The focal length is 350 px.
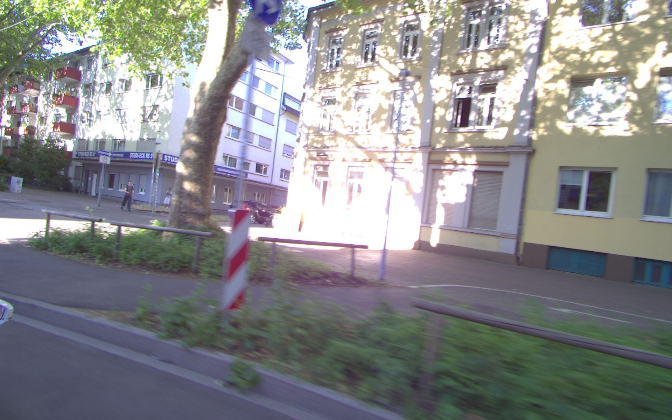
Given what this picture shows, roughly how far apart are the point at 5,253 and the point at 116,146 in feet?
101

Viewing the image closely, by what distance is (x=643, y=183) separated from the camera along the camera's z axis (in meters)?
12.2

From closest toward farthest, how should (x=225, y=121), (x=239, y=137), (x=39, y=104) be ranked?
(x=225, y=121) < (x=239, y=137) < (x=39, y=104)

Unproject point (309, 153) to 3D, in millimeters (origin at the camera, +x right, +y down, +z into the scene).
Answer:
(-1614, -3696, 20266)

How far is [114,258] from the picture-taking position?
6.60 m

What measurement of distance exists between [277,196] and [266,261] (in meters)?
33.5

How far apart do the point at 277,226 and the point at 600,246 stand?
618 inches

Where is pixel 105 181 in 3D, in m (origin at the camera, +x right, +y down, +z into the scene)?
(-22.11, -3.51, 32.97)

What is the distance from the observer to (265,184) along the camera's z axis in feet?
125

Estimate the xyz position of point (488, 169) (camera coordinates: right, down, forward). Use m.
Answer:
(6.58, -2.08, 15.02)

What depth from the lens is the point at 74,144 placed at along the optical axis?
123ft

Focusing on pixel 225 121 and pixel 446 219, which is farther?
pixel 446 219

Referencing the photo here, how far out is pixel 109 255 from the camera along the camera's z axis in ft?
22.4

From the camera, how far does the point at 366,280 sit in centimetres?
757

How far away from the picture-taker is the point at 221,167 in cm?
3100

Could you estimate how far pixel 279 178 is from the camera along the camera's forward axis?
1576 inches

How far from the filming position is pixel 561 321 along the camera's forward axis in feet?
20.1

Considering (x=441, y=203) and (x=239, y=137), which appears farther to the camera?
(x=239, y=137)

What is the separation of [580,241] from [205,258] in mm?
13260

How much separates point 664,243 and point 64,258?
56.6 feet

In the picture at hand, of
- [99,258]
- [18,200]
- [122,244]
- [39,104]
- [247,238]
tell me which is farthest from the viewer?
[39,104]

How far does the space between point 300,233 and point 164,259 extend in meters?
13.0

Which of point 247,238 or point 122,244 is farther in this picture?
point 122,244
